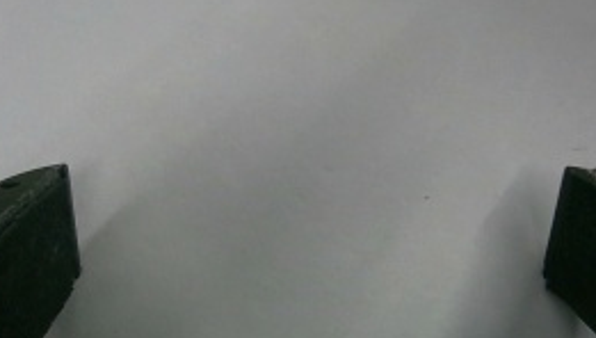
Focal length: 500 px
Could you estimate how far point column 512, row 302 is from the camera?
96 millimetres.
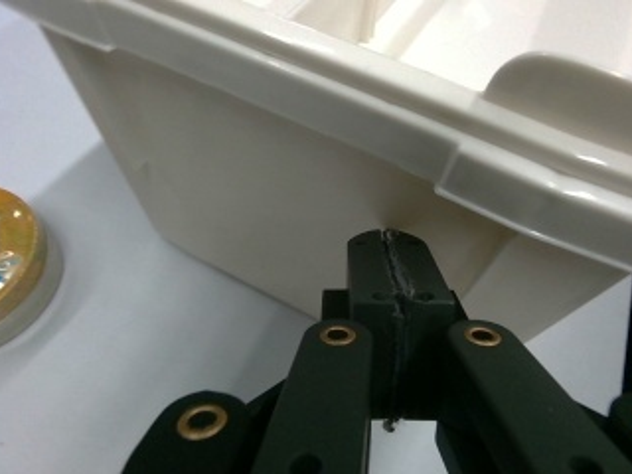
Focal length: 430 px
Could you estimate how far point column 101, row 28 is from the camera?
88 millimetres.
